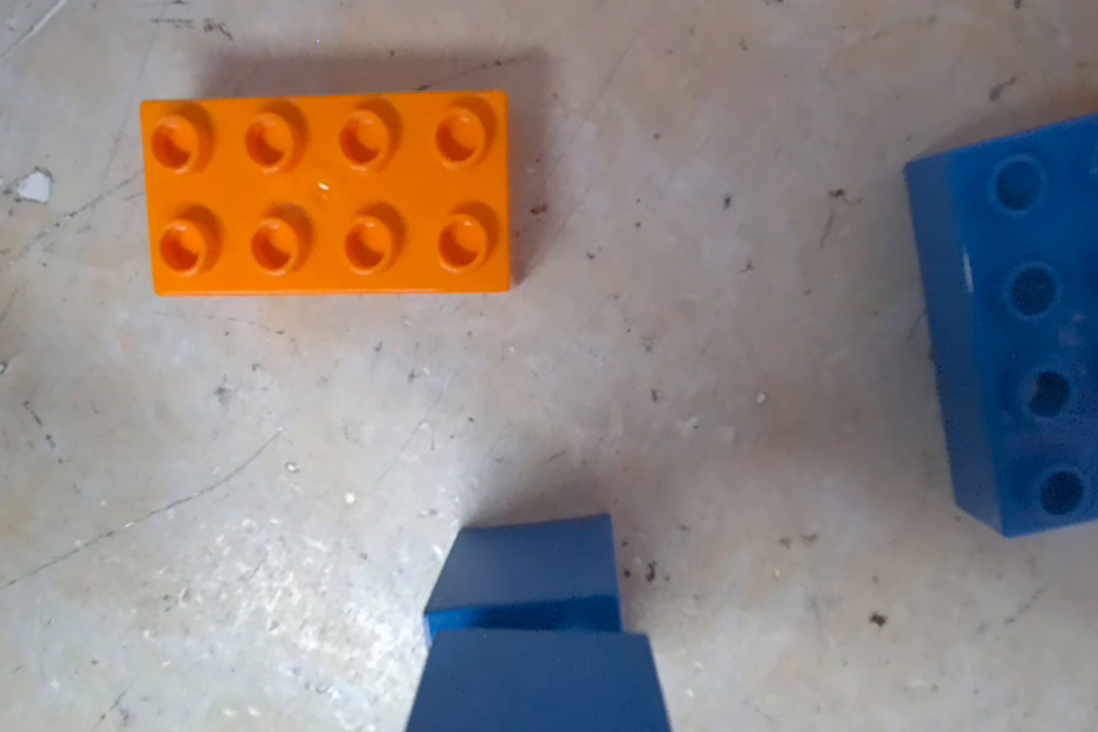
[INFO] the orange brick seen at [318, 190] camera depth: 14.0 centimeters
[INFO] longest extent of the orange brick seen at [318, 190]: 6.5 centimeters
